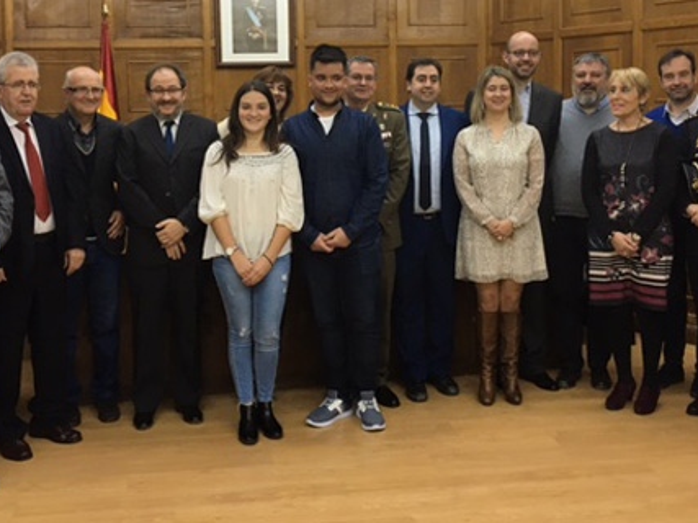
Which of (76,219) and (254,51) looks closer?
(76,219)

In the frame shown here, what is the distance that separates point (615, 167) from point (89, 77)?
2.11 metres

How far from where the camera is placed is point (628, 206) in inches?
170

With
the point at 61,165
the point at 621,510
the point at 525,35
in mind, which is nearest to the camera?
the point at 621,510

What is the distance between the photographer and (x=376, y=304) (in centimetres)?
438

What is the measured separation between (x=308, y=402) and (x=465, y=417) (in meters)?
0.70

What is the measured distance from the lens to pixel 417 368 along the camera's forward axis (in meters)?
4.68

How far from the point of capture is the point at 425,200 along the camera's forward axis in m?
4.57

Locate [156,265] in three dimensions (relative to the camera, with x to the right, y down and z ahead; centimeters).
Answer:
(-76, 2, 419)

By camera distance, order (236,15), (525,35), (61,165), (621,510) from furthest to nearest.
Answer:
(236,15), (525,35), (61,165), (621,510)

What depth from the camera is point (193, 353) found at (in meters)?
4.37

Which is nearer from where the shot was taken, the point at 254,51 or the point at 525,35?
the point at 525,35

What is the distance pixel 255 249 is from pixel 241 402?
2.01 ft

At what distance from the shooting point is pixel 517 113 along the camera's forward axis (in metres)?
4.48

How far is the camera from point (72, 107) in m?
4.13

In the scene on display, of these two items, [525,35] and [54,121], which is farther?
[525,35]

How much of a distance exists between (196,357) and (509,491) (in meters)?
1.55

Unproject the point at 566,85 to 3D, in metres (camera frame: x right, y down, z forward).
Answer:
(1.45, -1.17, 7.15)

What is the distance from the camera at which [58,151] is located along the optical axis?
12.9ft

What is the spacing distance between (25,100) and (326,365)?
5.38 feet

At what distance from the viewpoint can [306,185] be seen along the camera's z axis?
4.18 meters

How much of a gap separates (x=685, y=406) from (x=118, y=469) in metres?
2.37

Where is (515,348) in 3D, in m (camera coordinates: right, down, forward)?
(0.72, 0.38, 4.62)
